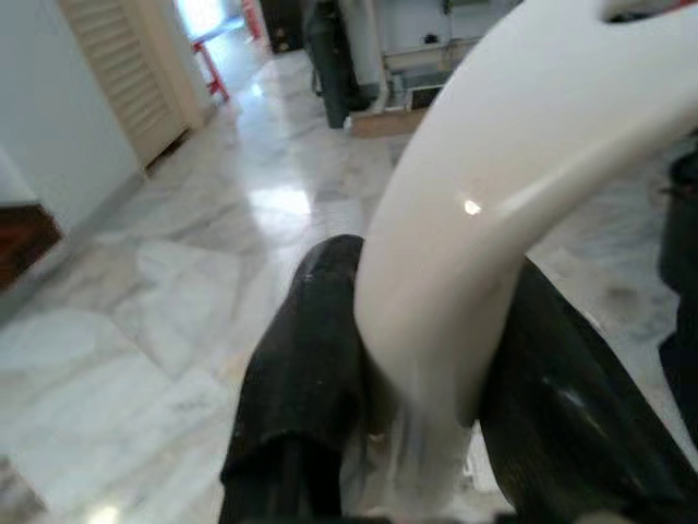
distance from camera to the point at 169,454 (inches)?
38.8 inches
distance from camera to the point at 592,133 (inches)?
2.6 inches
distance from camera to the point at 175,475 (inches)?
37.2 inches
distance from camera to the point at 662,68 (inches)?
2.5 inches
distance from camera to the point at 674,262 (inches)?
39.2 inches
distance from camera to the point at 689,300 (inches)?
31.9 inches
